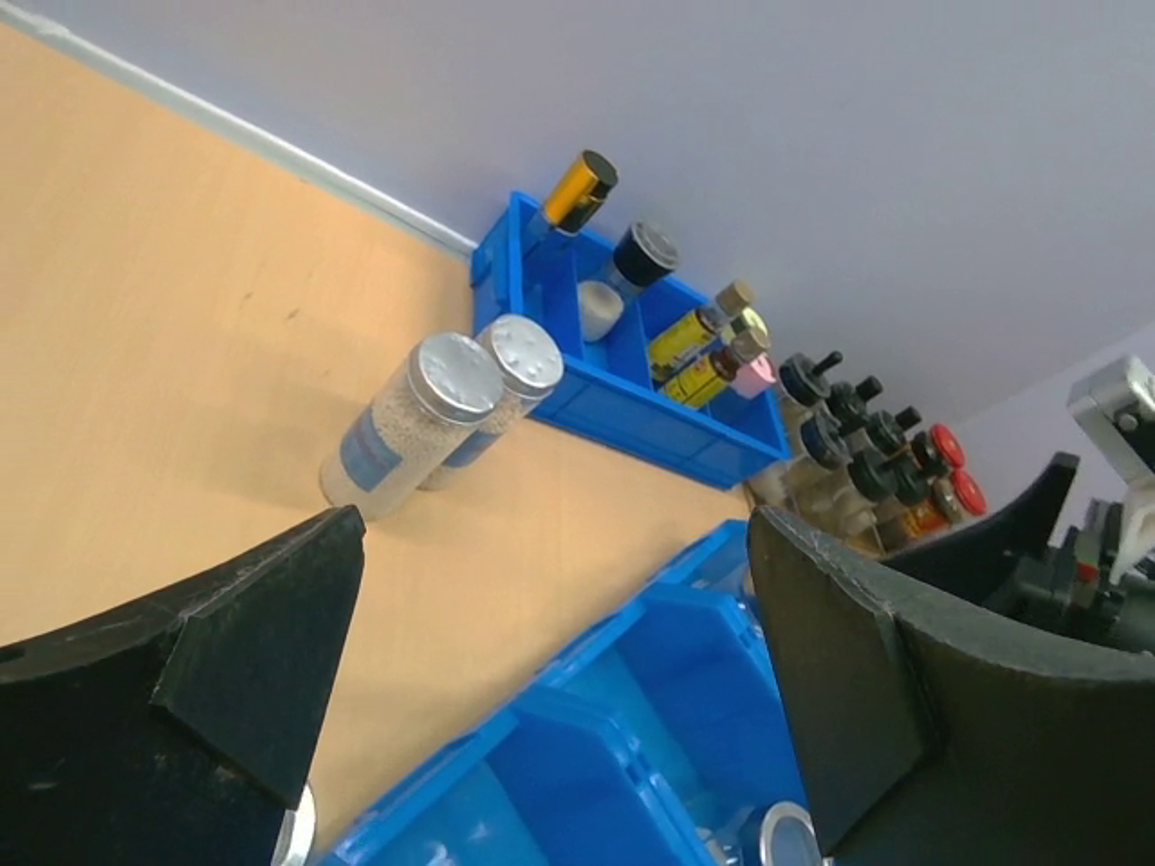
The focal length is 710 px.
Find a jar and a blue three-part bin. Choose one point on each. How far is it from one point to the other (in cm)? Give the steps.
Jar: at (443, 392), depth ≈ 39.1 cm
Blue three-part bin: at (524, 785), depth ≈ 44.0 cm
Offset in the image plane ≈ 24.6 cm
Depth offset = 44.0 − 39.1 = 4.9 cm
Distance = √(offset in the image plane² + depth offset²) = √(24.6² + 4.9²) = 25.1 cm
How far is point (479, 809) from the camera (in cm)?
43.9
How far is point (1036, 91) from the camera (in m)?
0.632
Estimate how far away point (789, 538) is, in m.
0.125
